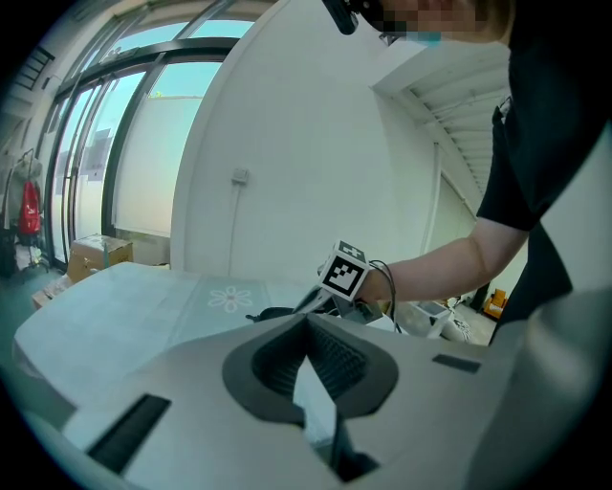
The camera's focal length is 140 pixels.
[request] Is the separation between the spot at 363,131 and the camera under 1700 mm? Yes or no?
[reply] Yes.
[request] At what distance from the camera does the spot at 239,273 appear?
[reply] ~874 mm.
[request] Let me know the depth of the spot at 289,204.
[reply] ~877 mm.
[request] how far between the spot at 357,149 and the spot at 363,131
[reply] ~190 mm.
